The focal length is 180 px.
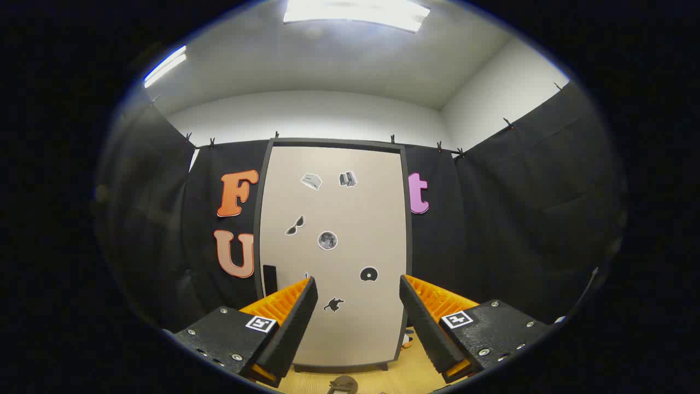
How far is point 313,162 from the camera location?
1.422 ft

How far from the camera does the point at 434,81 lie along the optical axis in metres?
1.279

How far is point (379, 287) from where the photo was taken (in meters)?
0.380

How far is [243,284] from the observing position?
0.766 metres

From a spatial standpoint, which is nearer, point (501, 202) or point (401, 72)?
point (501, 202)

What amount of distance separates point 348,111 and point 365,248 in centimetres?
140.6

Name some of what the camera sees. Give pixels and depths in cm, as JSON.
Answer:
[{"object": "shoe cabinet", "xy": [333, 251], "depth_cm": 38.8}]

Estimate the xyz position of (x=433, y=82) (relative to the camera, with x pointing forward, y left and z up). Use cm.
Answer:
(129.7, -81.8, 143.8)

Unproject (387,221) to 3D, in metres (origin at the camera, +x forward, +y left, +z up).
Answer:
(0.421, -0.078, -0.048)

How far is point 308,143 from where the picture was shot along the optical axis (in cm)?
44.6

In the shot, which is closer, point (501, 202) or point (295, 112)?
point (501, 202)

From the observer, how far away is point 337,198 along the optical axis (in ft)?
1.374

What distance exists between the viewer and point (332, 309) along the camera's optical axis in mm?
353

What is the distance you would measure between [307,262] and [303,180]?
0.221 metres

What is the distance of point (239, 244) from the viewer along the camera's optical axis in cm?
83.3

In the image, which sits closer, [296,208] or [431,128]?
[296,208]

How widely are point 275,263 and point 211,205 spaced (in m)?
0.911

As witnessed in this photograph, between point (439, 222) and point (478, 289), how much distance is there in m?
0.556
